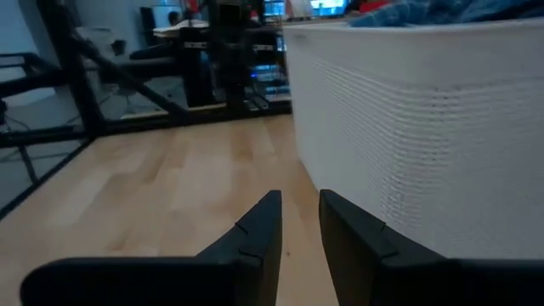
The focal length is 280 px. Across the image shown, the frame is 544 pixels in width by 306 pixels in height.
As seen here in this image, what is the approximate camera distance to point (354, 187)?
24.3 cm

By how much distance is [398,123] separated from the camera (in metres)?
0.156

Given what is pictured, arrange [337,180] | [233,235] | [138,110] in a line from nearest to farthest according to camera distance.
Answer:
[233,235]
[337,180]
[138,110]

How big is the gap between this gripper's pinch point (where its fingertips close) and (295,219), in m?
0.250

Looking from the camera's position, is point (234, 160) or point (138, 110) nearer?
point (234, 160)

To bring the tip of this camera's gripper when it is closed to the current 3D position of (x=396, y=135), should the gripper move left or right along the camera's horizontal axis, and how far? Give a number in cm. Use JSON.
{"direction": "right", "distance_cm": 6.1}

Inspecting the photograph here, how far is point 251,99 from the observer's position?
74.0 cm

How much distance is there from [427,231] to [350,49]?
131 millimetres

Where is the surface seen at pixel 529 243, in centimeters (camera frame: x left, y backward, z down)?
(-18.4, -19.6, 6.4)

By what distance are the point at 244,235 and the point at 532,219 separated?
0.219 m

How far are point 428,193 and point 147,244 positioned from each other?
1.005 feet

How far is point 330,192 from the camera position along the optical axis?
103 millimetres

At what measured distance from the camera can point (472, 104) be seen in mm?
145

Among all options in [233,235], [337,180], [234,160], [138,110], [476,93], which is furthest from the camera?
[138,110]

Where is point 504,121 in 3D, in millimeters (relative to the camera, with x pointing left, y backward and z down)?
(-129, -152, -19)

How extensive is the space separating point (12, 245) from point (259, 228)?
0.434 meters

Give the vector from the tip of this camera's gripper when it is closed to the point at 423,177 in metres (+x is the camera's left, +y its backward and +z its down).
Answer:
(-0.081, -0.058, -0.005)

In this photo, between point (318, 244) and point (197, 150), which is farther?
point (197, 150)

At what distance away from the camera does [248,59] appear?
56.5 cm

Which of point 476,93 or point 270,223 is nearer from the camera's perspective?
point 270,223

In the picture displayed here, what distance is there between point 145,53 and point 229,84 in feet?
1.898

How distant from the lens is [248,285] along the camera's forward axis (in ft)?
0.146

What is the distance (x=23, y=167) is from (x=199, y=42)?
43.4 cm

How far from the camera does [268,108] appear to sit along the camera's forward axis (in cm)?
74.0

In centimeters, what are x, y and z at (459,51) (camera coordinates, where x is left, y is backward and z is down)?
(-8.8, -12.9, -4.9)

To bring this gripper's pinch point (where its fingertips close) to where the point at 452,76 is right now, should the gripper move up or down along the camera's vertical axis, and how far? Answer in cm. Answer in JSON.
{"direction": "up", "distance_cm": 5.8}

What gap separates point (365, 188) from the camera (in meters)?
0.218
